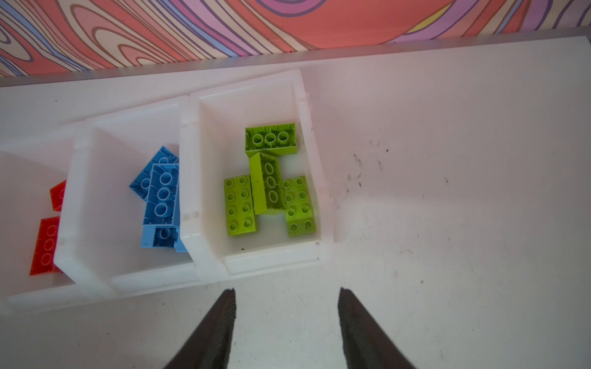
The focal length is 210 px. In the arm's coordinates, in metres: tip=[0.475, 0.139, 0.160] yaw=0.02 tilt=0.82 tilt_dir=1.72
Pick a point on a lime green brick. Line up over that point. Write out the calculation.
Lime green brick: pixel (271, 140)
Going straight down, the gripper lands at: (300, 277)
Offset right in the picture ≈ -0.030 m
Offset up in the picture ≈ 0.153 m
Picture right, in the arm's axes = (cos(yaw), sin(yaw)) = (cos(0.02), sin(0.02)) = (1.000, 0.020)
Picture up, in the arm's axes = (-sin(yaw), cos(yaw)) = (-0.020, 1.000)
Move = offset right × picture right + offset up × picture up = -0.030 × (1.000, 0.020) + 0.153 × (-0.020, 1.000) = (-0.033, 0.152) m
Goal = tip + move = (0.475, 0.139) + (-0.033, 0.152) = (0.442, 0.291) m
Distance to move = √((-0.033)² + 0.152²) = 0.156 m
Lined up to begin with (within 0.02 m)? 0.156 ≥ 0.02, so no
